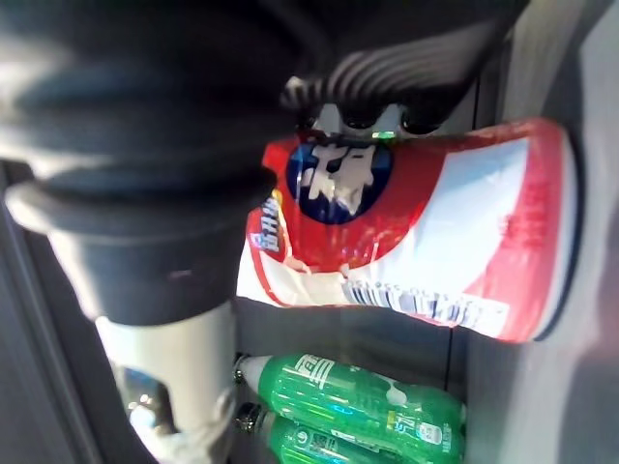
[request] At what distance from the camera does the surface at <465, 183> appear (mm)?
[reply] Approximately 87 mm
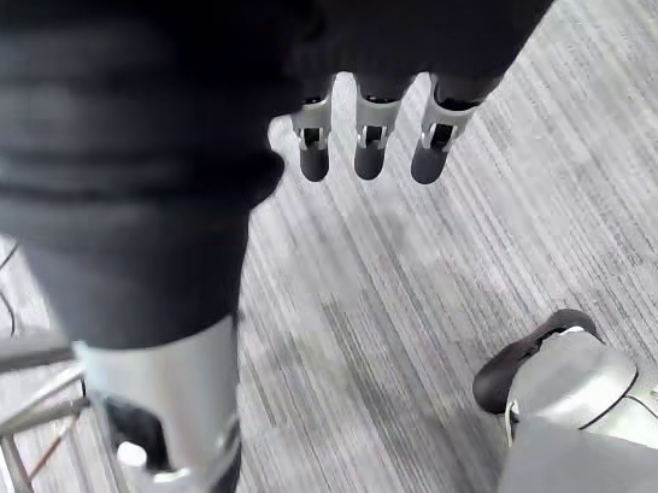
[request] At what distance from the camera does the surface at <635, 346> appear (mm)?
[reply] Approximately 506 mm
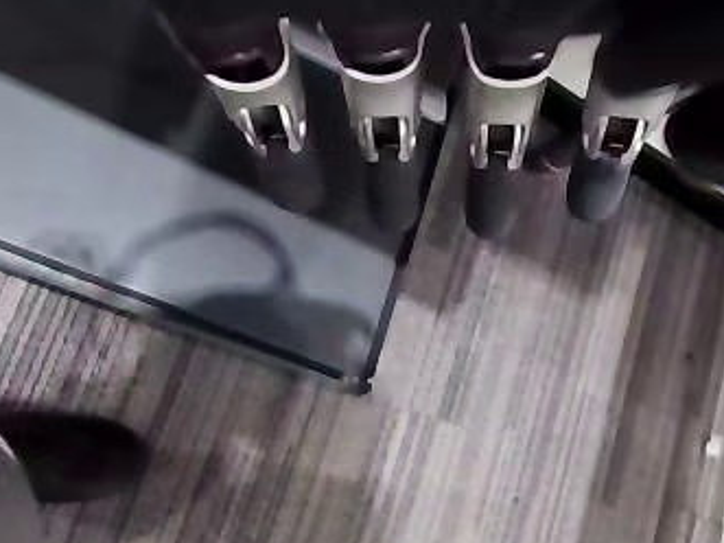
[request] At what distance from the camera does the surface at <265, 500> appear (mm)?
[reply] Approximately 601 mm
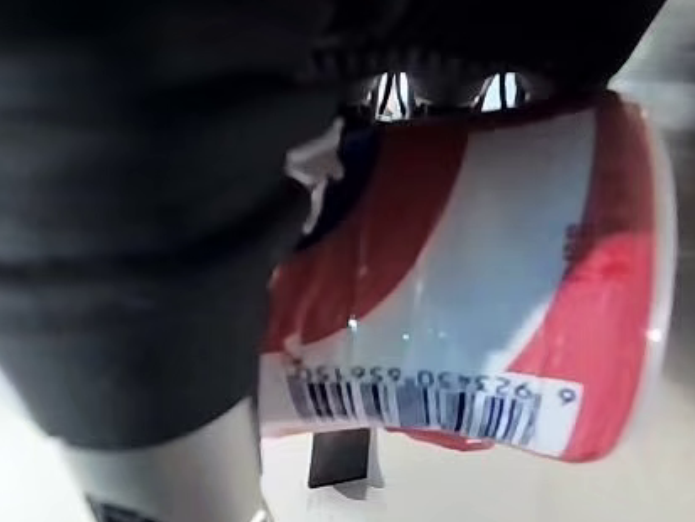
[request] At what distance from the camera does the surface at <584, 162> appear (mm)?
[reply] Approximately 80 mm
